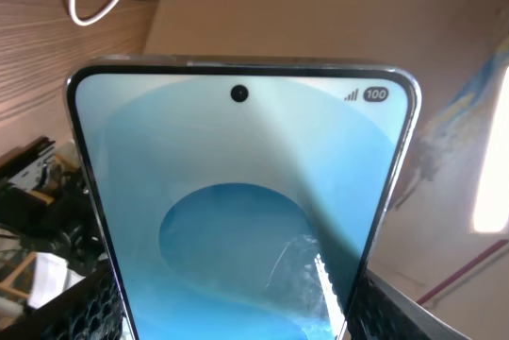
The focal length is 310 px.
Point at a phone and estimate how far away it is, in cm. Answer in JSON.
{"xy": [241, 152], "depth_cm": 7.1}
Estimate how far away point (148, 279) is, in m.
0.089
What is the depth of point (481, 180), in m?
2.086
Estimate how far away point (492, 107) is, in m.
2.136
